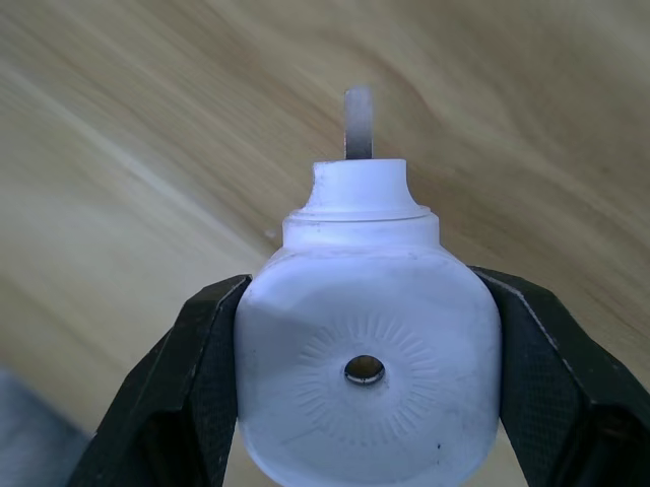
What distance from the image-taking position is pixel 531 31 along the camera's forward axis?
4.68 inches

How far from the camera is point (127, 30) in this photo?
130 millimetres

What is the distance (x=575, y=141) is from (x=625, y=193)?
0.023 m

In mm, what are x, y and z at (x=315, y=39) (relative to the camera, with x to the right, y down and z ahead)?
(-3, -65, 126)

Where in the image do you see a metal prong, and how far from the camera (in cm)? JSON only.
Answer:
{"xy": [356, 122], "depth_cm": 9.3}

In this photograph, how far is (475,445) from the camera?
0.266ft

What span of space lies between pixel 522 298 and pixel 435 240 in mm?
21

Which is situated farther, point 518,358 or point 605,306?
point 605,306

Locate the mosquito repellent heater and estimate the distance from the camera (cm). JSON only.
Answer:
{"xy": [368, 381], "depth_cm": 8.4}

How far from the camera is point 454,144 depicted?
4.99 inches

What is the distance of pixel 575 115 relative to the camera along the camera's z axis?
12.1cm

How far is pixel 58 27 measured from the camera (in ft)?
0.432

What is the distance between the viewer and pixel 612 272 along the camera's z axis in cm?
12.6

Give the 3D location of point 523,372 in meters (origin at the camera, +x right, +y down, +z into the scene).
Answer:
(0.037, 0.025, 0.073)

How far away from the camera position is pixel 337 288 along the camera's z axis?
0.079 meters

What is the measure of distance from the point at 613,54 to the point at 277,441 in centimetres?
14.2

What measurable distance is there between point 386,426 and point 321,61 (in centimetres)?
10.8

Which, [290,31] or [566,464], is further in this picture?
[290,31]
